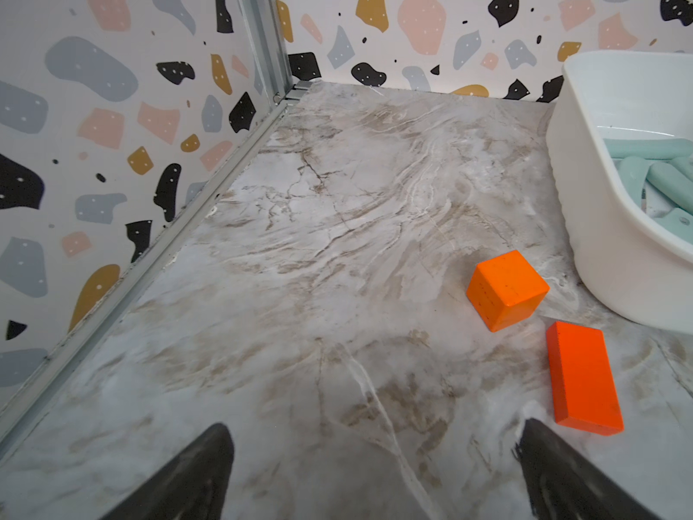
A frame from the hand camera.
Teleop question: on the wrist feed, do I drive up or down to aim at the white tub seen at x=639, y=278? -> Judging by the wrist camera, the tool tip reaches alignment with the white tub by moving up.
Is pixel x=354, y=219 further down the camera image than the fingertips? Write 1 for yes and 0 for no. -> 0.
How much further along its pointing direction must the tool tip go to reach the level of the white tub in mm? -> Along the tool axis, the white tub sits beyond the tool tip by 71 mm.
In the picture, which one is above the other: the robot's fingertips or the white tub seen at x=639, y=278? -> In the picture, the white tub seen at x=639, y=278 is above the robot's fingertips.
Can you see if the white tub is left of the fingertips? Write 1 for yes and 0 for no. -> 0
